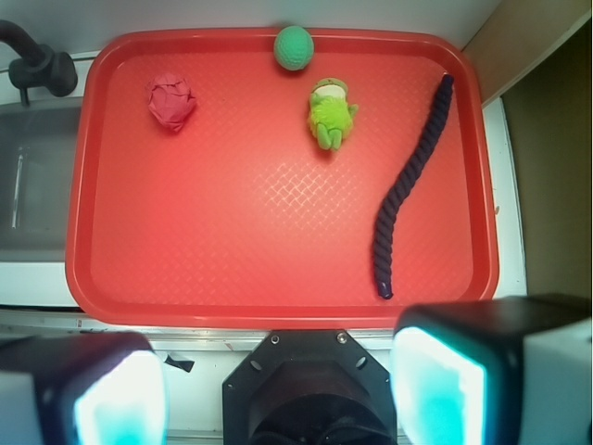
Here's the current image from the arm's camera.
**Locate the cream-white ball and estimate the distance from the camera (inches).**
I don't see a cream-white ball.

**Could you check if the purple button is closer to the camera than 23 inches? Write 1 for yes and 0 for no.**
I can't answer that: there isn't a purple button in the photo.

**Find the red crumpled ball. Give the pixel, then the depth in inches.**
(170, 99), 10 inches

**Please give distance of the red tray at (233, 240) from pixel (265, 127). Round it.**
approx 4 inches

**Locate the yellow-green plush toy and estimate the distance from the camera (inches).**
(331, 113), 10 inches

